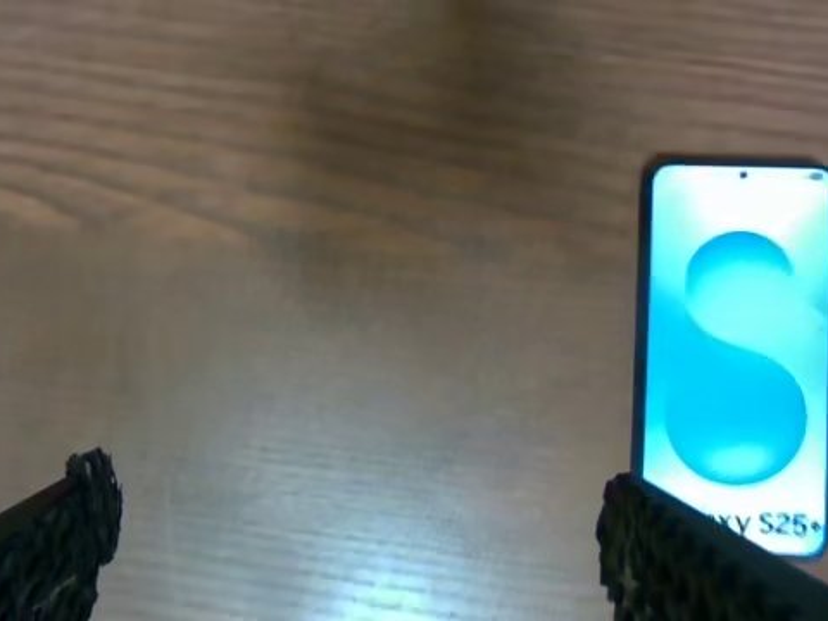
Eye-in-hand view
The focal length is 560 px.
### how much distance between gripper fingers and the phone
20.1 centimetres

